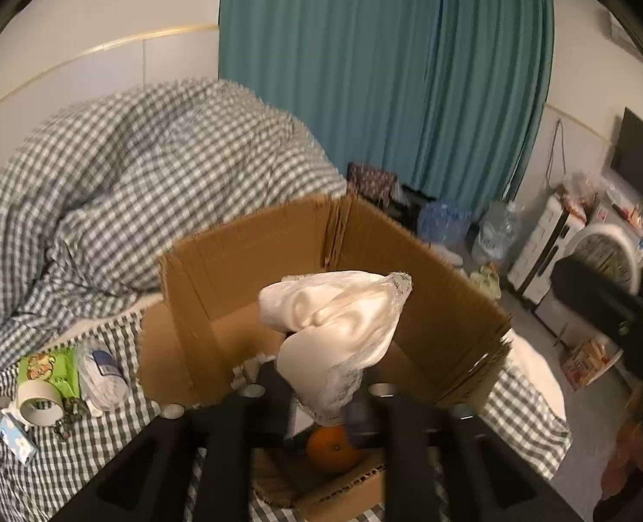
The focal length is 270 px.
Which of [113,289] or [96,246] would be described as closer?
[96,246]

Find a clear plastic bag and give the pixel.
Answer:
(334, 323)

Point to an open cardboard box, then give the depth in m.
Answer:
[415, 263], 0.287 m

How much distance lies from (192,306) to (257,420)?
0.836 ft

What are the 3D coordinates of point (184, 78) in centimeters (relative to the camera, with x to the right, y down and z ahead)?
(-58.1, -79.8, 82.7)

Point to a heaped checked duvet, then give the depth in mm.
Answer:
[132,172], 308 mm

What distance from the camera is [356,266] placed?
0.380m

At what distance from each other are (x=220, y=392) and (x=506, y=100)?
7.013ft

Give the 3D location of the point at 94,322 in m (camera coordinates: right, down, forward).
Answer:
(-0.396, 0.102, 0.327)

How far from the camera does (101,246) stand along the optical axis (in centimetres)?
28.1

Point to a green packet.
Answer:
(46,370)

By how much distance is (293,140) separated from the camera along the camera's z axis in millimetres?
474

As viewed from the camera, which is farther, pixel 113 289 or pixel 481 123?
pixel 481 123

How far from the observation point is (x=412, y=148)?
201.0 centimetres

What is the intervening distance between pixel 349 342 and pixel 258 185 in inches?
15.02

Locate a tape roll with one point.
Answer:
(39, 402)

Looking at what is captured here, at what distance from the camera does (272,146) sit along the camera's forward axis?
0.440 meters

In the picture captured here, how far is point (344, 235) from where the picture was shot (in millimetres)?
382

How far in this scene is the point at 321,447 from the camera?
0.667 feet

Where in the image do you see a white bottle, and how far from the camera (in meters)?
(104, 374), 0.220 meters

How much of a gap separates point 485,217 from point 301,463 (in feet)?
5.745

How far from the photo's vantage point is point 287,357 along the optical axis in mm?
89

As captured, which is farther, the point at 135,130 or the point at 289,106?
the point at 289,106
